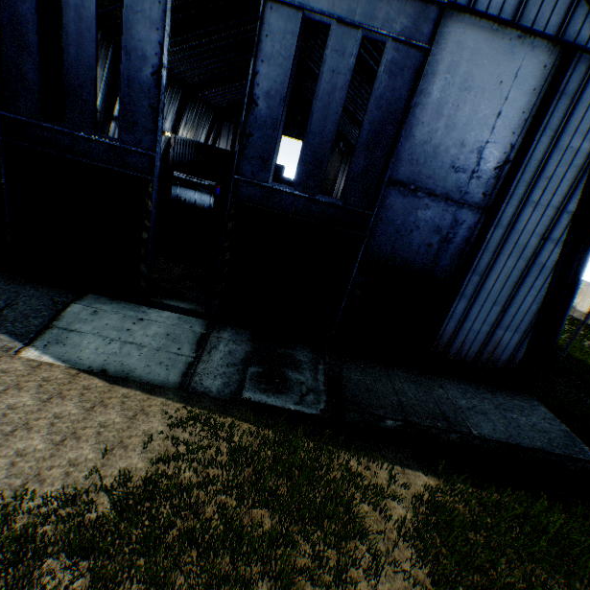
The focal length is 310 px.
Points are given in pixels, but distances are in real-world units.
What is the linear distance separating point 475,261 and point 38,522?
12869 mm

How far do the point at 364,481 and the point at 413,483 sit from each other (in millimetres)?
1399

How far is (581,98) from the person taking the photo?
8.81m

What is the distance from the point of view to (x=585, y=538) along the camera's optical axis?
22.9 feet

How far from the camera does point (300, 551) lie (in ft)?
18.4

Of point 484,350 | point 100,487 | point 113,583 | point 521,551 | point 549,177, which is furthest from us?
point 484,350

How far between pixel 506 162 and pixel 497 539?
33.2 feet

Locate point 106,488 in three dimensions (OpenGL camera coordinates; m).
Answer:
(-3.46, -3.55, -5.60)

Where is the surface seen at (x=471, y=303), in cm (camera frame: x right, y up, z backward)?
(645, -32, -1116)

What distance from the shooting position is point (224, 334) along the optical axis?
10.6m

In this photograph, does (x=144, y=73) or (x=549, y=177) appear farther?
(x=549, y=177)

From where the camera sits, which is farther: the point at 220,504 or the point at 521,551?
the point at 521,551

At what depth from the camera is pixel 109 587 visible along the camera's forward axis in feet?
14.5

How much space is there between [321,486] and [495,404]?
7.62 meters

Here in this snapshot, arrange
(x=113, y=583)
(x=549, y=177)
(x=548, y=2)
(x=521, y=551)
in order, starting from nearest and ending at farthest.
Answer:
1. (x=113, y=583)
2. (x=521, y=551)
3. (x=548, y=2)
4. (x=549, y=177)

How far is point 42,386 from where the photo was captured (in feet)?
25.1

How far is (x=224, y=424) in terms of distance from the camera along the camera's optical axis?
24.7 ft

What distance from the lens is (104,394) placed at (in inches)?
310

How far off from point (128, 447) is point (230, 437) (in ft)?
7.33

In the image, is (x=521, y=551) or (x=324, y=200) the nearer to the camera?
(x=521, y=551)

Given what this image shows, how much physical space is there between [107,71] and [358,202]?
927 inches

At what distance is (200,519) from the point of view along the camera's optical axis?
555 centimetres

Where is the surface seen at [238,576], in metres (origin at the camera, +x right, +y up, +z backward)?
(-0.95, -4.73, -5.12)
